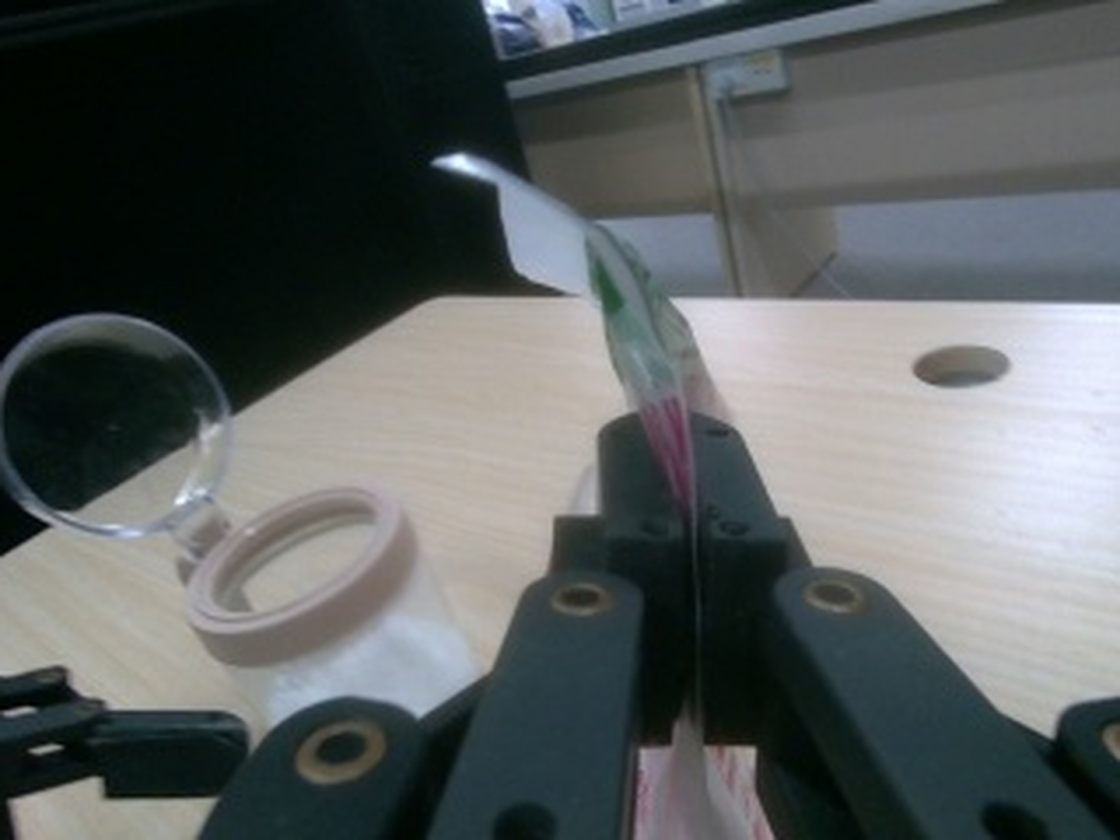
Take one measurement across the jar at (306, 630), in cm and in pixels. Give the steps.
Physical size: about 7.2 cm
Edge pixels: (230, 667), (432, 571)
Size in pixels = sqrt((432 - 230)^2 + (667 - 571)^2) = 224 px
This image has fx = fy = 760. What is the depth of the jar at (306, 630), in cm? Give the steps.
Distance = focal length * physical size / size in pixels = 760 * 7.2 / 224 = 24.4 cm
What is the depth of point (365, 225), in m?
1.146
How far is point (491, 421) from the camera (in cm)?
51.9
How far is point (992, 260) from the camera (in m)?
1.950
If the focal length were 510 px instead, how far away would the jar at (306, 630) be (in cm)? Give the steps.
Distance = focal length * physical size / size in pixels = 510 * 7.2 / 224 = 16.4 cm
